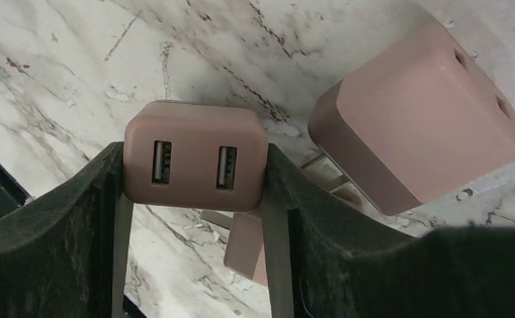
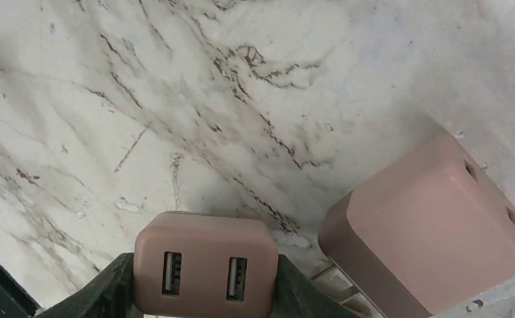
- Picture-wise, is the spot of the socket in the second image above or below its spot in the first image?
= below
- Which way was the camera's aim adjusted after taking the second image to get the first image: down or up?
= down
